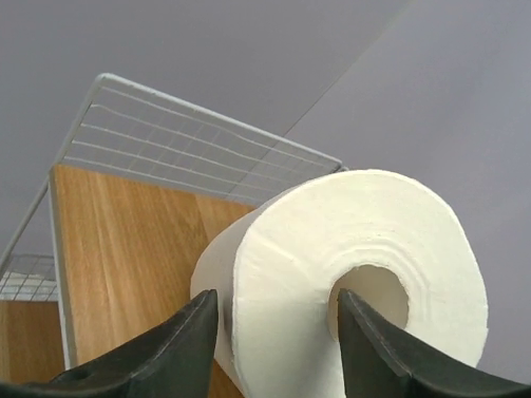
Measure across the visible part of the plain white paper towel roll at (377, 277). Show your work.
True size ~ 10.5 cm
Endpoints: (235, 383), (456, 219)
Apparent size = sqrt((456 - 235)**2 + (383 - 219)**2) = 275 px
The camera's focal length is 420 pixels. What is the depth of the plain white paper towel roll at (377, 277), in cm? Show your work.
Distance = focal length * true size / apparent size = 420 * 10.5 / 275 = 16.0 cm
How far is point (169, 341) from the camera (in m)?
0.095
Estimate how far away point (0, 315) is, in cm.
33.0
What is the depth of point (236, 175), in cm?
54.9
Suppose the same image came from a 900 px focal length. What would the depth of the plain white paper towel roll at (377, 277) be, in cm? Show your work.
Distance = focal length * true size / apparent size = 900 * 10.5 / 275 = 34.4 cm
